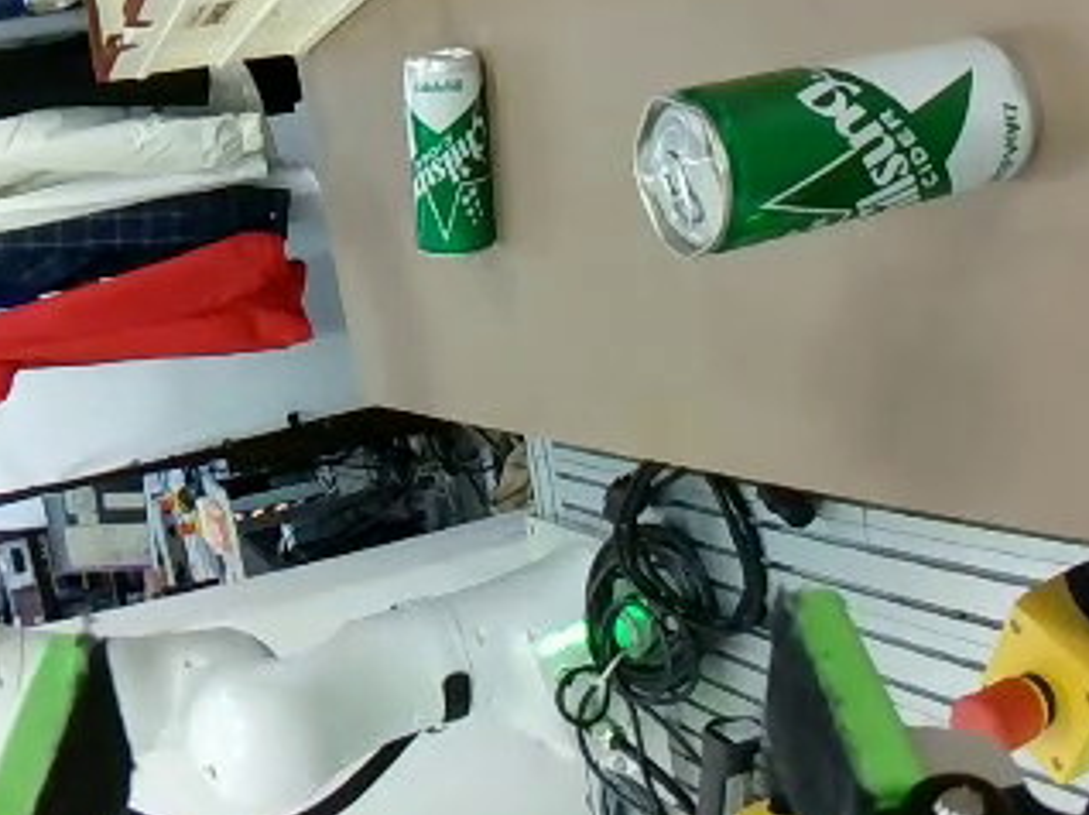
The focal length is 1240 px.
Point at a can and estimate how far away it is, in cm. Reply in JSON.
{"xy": [782, 152], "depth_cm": 35.1}
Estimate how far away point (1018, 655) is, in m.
0.546
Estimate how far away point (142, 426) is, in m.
2.725
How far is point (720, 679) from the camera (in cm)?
93.3
